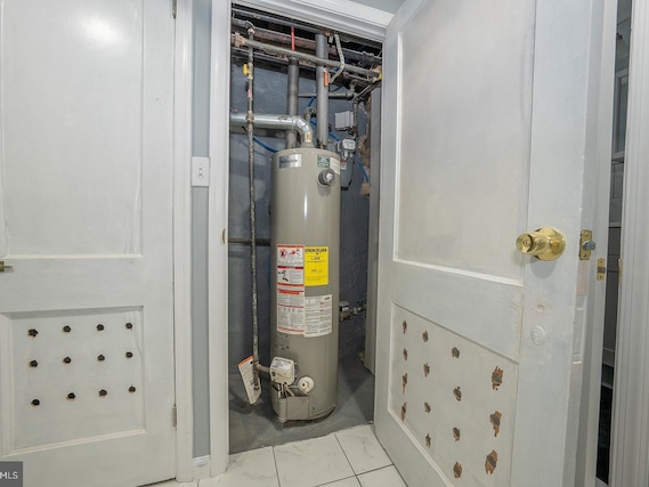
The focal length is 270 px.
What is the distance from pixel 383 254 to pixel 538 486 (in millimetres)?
754

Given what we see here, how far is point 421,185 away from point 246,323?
4.59 ft

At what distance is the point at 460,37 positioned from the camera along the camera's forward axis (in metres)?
0.77

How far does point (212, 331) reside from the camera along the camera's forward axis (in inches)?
37.9

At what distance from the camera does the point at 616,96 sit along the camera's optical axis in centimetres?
126

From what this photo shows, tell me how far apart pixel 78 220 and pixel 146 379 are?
59 cm

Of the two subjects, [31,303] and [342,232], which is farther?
[342,232]

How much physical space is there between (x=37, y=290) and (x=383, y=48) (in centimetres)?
158

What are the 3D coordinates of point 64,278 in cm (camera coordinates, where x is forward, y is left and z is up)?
(81, 85, -11)

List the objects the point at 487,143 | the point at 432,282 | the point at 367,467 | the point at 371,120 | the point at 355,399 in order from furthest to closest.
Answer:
1. the point at 371,120
2. the point at 355,399
3. the point at 367,467
4. the point at 432,282
5. the point at 487,143

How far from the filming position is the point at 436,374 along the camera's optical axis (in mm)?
868

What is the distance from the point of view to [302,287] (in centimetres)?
121

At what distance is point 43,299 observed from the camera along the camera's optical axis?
79 cm

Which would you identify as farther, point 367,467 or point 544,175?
point 367,467

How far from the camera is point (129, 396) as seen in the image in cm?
90

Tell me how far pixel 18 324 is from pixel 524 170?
1489 mm

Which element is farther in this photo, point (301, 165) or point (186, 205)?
point (301, 165)

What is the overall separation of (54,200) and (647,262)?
65.4 inches

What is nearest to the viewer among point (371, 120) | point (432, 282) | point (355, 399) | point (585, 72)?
point (585, 72)

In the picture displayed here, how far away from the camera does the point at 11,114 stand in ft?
2.46

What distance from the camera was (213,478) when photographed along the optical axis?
98cm

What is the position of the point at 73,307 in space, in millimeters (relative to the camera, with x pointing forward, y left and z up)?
(820, 826, -210)

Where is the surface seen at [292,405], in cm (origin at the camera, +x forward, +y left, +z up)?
(125, 16, -77)
